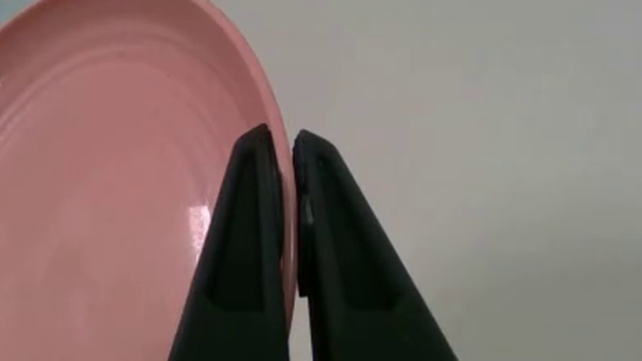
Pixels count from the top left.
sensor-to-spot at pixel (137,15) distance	6 inches
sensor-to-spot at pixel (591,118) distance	14 inches
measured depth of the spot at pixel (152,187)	6 inches
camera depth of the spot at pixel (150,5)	6 inches
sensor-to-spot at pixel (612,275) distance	12 inches
